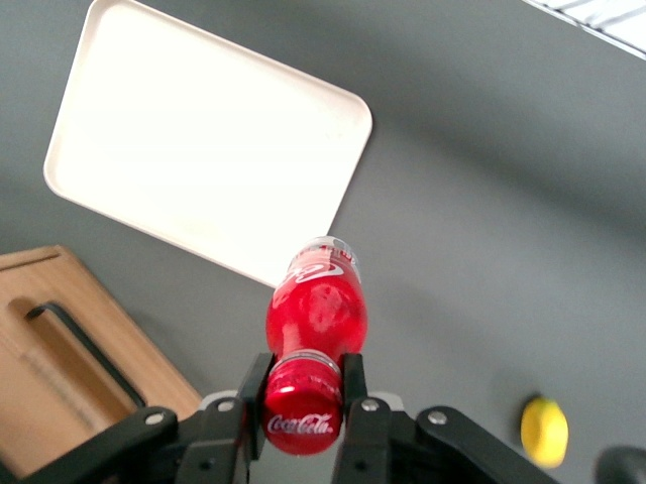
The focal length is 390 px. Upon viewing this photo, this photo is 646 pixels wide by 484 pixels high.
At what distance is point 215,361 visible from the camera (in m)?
0.531

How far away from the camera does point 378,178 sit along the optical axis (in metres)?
0.492

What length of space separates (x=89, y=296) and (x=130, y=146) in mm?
200

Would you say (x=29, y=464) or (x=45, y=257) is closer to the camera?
(x=29, y=464)

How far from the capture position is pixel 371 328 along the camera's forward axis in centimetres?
51.9

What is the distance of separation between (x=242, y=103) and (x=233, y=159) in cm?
7.0

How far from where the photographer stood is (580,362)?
520mm

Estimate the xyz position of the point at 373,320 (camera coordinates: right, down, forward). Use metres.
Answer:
(0.062, 0.103, 0.518)

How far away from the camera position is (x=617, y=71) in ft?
1.535

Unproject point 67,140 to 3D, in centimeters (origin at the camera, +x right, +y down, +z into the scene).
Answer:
(-33.2, -13.0, 49.2)

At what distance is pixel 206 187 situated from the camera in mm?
497

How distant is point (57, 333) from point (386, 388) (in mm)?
392

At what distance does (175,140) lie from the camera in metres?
0.490

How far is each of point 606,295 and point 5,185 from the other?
0.798m

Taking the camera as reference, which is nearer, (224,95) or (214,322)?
(224,95)

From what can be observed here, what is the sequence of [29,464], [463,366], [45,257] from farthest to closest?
[463,366] > [45,257] > [29,464]

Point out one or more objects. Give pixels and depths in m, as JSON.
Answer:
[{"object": "pale cream tray", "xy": [131, 121], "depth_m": 0.487}, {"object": "coke bottle", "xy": [316, 314], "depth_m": 0.151}]

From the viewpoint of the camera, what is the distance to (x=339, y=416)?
11.4 centimetres
